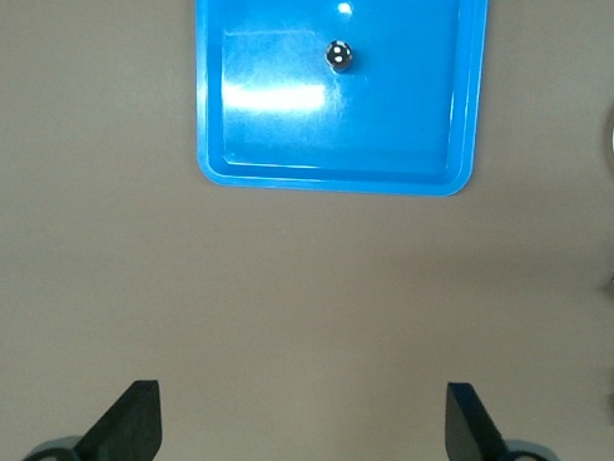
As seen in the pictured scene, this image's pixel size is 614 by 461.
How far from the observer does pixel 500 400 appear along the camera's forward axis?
64.9 cm

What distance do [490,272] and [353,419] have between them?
279 mm

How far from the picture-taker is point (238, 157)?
62.5 cm

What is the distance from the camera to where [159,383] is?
2.310 feet

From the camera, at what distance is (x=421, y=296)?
24.94 inches

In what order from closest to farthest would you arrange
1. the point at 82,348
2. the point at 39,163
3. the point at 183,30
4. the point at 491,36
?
the point at 491,36 < the point at 183,30 < the point at 39,163 < the point at 82,348

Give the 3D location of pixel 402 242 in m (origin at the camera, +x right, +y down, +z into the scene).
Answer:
(0.124, 0.015, 0.622)

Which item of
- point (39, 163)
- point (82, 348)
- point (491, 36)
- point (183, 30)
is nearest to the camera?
point (491, 36)

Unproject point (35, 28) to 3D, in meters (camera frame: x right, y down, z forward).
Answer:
(-0.340, -0.255, 0.623)

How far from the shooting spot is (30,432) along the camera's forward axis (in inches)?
29.35

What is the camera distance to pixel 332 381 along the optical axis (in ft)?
2.205

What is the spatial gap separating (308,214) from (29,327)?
435 mm

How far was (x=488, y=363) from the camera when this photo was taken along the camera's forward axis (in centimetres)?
64.1

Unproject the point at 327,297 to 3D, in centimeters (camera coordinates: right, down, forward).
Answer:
(2.8, 8.9, 64.9)

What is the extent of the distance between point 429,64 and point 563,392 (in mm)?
469

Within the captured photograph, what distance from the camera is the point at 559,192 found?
586 millimetres

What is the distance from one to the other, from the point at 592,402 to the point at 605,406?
20 millimetres

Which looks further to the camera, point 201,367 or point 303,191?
point 201,367

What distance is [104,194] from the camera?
2.154 ft

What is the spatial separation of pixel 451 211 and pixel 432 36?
21.3cm

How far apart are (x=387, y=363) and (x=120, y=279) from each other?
1.254 feet

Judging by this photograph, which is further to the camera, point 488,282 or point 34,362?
point 34,362
